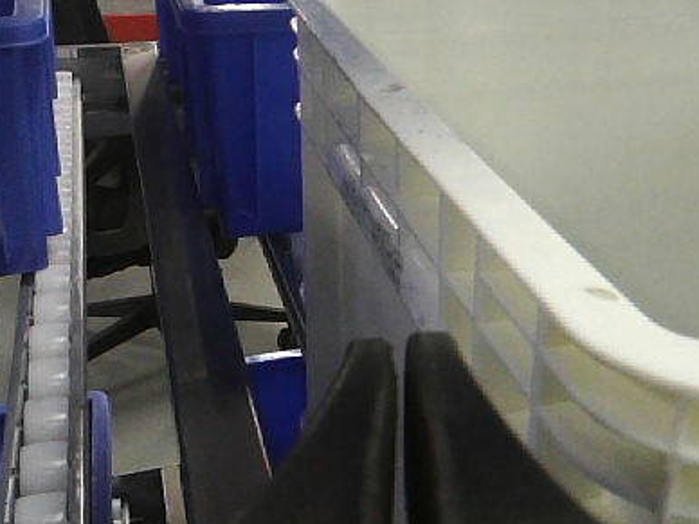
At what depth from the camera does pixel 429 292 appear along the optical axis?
0.22m

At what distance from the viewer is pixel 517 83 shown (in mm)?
404

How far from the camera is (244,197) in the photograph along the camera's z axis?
2.081 ft

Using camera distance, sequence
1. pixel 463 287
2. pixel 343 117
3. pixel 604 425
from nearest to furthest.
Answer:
pixel 604 425 < pixel 463 287 < pixel 343 117

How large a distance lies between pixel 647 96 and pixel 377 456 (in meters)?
0.38

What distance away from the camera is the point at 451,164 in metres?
0.20

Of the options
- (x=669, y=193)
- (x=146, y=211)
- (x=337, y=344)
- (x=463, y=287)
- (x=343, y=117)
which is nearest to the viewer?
(x=463, y=287)

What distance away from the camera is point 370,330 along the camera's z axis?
0.29 metres

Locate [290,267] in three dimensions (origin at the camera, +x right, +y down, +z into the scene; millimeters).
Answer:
(-41, 3, 624)

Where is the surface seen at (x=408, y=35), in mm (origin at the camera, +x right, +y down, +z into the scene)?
(26, -101, 387)

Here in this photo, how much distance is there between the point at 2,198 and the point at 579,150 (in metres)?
0.34

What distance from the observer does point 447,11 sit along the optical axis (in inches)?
15.24

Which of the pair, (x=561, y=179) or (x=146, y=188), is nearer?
(x=561, y=179)

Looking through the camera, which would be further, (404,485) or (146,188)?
(146,188)

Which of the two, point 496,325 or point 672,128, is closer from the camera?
point 496,325

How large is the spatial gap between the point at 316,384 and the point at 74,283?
9.80 inches

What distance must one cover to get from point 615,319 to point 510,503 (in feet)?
0.23

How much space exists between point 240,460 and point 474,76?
0.21 metres

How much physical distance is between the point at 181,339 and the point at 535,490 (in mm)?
452

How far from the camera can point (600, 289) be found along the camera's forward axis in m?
0.15

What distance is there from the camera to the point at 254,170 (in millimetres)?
620

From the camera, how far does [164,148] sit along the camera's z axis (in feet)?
2.53

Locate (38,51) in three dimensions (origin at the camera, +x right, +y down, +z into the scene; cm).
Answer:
(-17.7, -12.0, 51.1)
